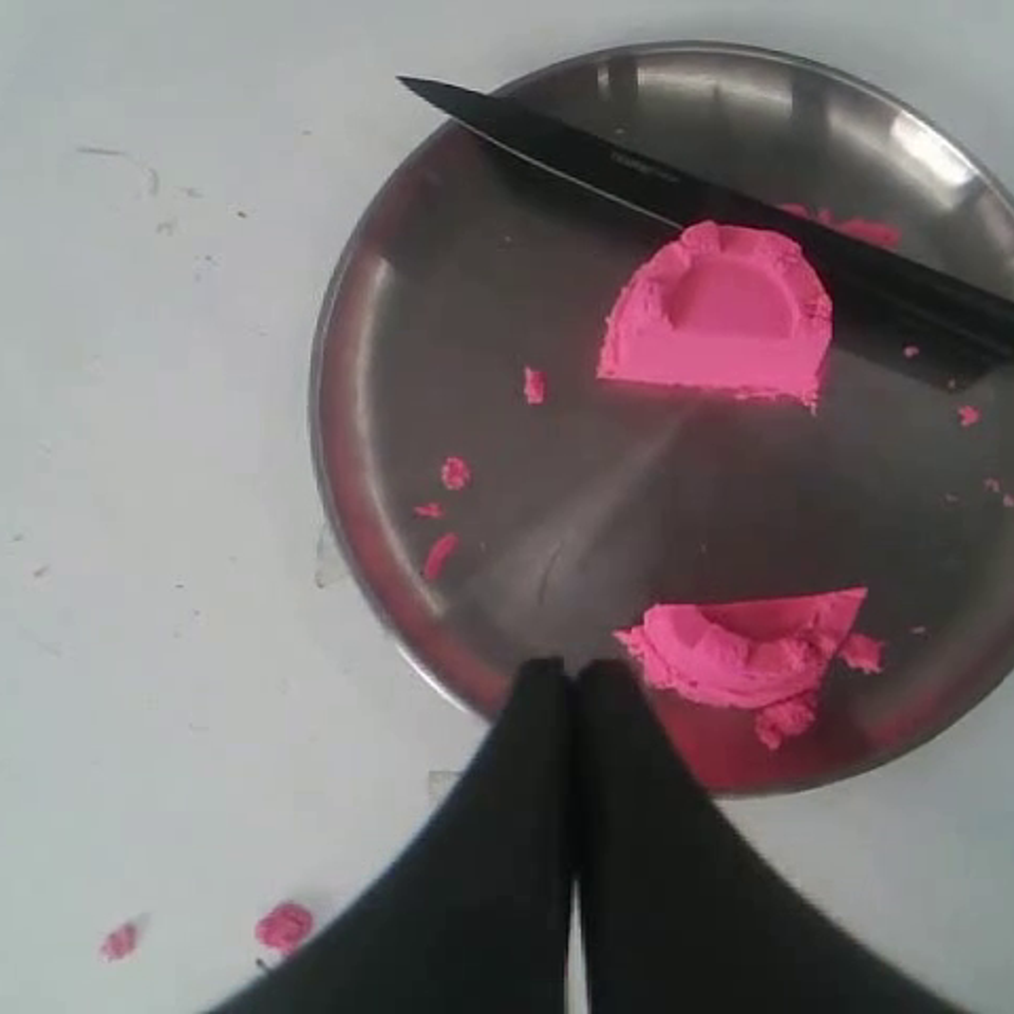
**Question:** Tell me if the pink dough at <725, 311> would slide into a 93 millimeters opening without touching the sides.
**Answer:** yes

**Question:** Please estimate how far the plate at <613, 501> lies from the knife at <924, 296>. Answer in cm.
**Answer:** 13

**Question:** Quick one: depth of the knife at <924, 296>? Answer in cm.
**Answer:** 36

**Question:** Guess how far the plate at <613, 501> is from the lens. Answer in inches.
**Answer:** 14

